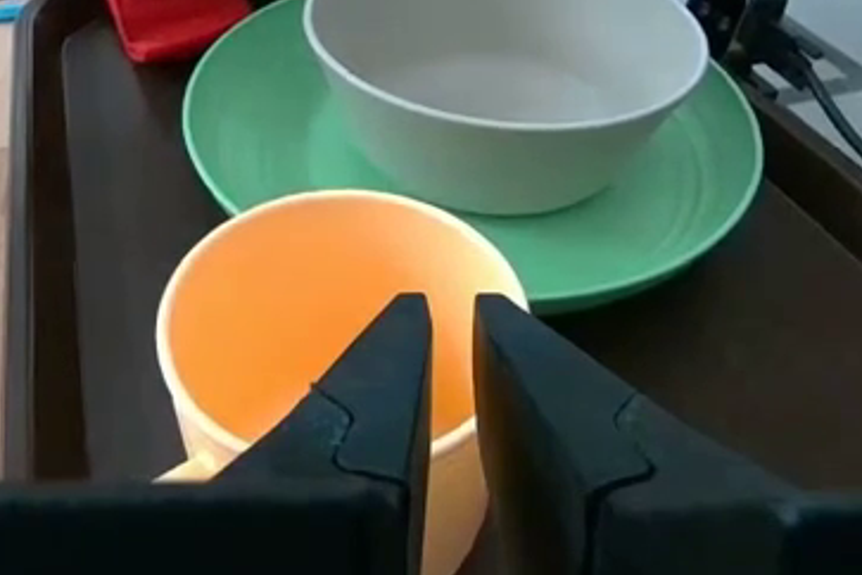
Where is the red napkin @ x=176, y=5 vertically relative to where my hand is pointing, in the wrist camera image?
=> up by 0.4 in
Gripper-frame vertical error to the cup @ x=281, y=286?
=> down by 1.6 in
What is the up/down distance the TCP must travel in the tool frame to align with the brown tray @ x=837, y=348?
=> down by 3.9 in
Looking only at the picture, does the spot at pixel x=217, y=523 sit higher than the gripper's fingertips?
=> no
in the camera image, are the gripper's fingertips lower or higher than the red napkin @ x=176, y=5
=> lower
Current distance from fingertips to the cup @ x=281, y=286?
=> 4.5 in
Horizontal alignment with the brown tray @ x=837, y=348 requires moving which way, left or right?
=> right
